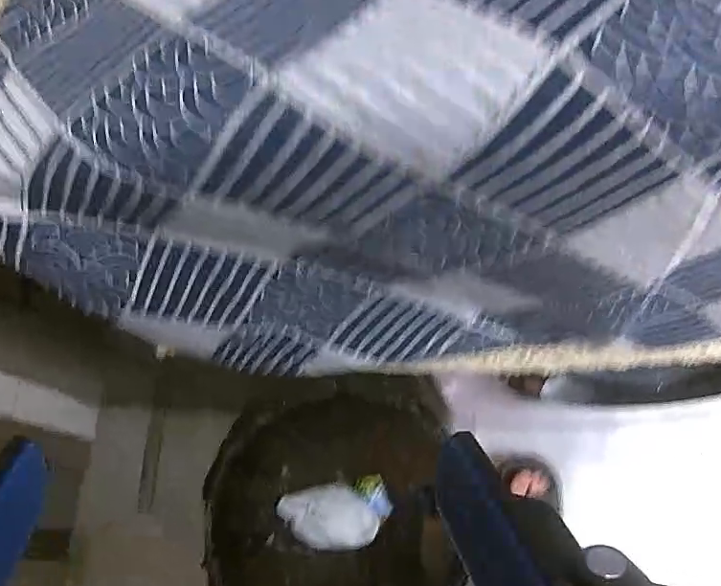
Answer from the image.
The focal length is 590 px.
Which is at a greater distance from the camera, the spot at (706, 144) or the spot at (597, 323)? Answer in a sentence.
The spot at (597, 323) is further.
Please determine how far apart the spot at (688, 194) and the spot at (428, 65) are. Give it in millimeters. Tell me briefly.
122 millimetres
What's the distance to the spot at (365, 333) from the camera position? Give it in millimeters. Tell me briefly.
424 millimetres.
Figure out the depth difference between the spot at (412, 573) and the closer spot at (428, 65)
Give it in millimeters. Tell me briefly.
Around 335 millimetres, I think.
